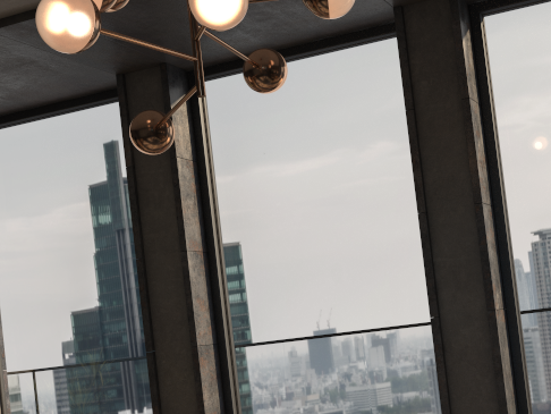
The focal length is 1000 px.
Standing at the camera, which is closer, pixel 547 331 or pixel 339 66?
pixel 547 331

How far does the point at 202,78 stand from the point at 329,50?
9.25 feet

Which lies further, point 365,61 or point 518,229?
point 365,61

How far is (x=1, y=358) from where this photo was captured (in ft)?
23.9

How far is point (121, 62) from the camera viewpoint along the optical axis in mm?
6436

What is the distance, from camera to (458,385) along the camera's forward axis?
5546 mm

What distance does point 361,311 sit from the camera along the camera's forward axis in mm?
6124

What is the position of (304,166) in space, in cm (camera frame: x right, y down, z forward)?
(19, -25, 637)

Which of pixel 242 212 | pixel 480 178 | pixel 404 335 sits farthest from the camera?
pixel 242 212

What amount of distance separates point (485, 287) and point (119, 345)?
267cm

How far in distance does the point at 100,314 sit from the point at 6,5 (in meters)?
2.36

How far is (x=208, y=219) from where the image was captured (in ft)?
21.6

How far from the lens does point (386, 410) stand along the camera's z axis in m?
6.00

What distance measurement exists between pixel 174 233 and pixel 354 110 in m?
1.38

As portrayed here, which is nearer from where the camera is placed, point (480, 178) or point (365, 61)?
point (480, 178)

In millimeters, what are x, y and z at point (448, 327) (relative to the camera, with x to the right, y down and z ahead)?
(981, 680, 5601)

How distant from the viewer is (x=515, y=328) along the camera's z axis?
5.66 m

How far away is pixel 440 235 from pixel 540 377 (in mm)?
1002

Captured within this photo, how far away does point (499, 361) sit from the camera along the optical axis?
5.42 meters

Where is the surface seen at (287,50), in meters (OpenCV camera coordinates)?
(0.08, -0.98, 6.43)

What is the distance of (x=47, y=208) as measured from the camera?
23.7 feet

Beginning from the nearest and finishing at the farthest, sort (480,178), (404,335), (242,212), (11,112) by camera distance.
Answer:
1. (480,178)
2. (404,335)
3. (242,212)
4. (11,112)

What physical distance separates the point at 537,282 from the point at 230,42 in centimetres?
235
